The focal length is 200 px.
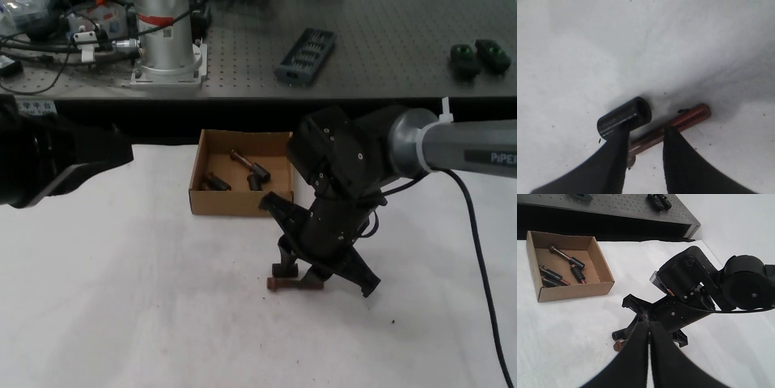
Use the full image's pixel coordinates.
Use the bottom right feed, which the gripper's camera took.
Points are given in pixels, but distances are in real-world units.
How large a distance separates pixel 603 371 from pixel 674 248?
0.750 metres

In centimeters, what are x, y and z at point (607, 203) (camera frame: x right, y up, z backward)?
(-12.4, 25.3, -64.1)

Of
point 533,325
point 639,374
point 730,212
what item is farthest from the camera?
point 730,212

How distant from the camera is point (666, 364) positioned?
7.3cm

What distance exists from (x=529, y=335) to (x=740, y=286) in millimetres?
345

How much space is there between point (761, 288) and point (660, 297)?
33.8cm

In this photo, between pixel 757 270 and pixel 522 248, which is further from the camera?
pixel 522 248

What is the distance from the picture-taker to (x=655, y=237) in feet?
2.634

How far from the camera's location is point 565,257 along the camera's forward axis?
1.556 feet

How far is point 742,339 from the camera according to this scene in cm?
62.9

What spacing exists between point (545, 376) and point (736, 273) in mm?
325

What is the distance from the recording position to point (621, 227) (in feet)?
2.225

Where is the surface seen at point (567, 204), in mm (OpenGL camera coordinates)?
(-210, 208, -534)

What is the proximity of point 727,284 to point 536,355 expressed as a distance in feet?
1.048

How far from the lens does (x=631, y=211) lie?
68.8cm

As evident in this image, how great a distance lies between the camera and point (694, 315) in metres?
0.302

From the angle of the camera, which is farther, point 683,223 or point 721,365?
point 683,223

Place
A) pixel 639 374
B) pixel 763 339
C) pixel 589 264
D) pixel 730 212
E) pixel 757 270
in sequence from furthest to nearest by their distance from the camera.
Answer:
pixel 730 212 > pixel 763 339 > pixel 589 264 > pixel 757 270 > pixel 639 374

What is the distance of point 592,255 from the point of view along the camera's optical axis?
0.520 metres

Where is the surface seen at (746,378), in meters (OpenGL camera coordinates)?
(0.267, -0.254, -0.532)

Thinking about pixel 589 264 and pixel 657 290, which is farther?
pixel 657 290

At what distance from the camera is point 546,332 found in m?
0.362

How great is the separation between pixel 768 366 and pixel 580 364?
558mm
